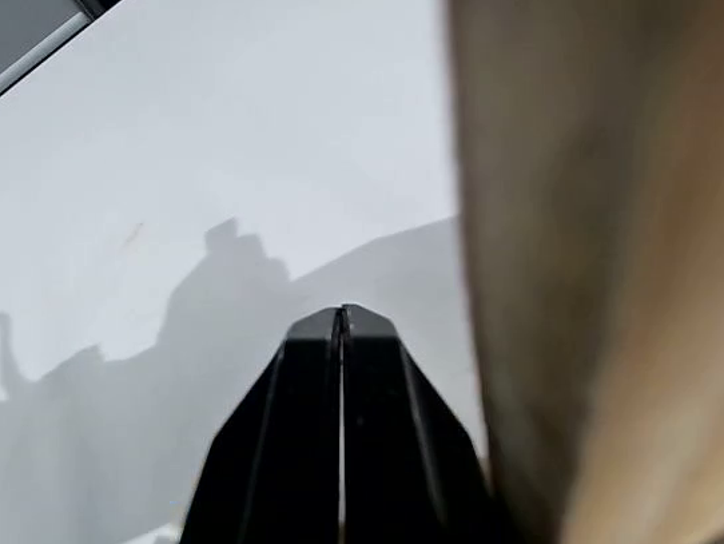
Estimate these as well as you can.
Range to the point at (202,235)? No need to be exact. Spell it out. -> One hundred fifty-seven millimetres.
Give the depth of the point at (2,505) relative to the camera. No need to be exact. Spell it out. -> One hundred twenty-one millimetres.
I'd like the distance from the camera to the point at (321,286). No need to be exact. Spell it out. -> One hundred twenty-seven millimetres.
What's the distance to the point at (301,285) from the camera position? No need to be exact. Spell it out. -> One hundred thirty millimetres.
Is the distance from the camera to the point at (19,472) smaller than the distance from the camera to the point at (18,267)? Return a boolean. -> True
